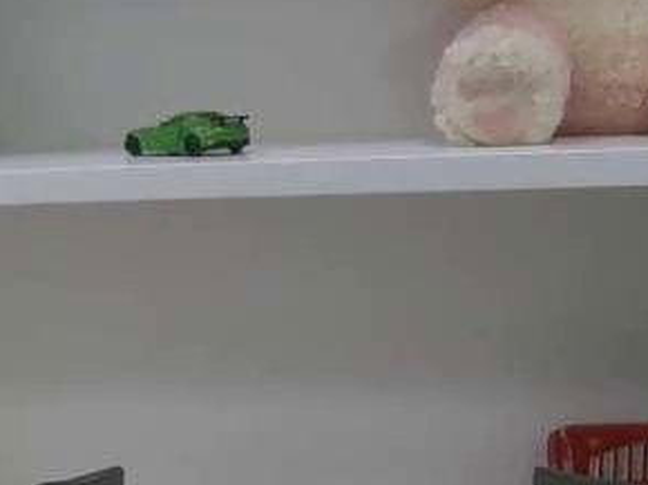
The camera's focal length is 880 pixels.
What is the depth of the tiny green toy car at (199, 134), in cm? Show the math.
True span ≈ 7.2 cm
Endpoints: (130, 134), (249, 134)
Apparent span = 249 - 130 = 119 px
Depth = focal length * true span / apparent span = 880 * 7.2 / 119 = 53.2 cm
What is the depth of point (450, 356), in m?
0.696
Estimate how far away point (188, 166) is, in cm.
45.1
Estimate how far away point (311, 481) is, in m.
0.734
